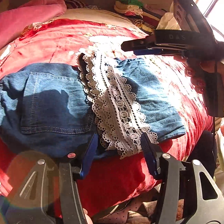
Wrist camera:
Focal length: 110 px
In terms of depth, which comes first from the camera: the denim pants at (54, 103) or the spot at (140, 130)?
the denim pants at (54, 103)
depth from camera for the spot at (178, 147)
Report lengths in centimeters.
19.7 cm
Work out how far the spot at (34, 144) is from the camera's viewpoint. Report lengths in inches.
3.6 in
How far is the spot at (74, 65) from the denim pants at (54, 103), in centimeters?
12.8 cm
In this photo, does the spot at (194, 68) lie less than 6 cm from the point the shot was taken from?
nope
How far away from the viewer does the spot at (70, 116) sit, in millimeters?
141 mm
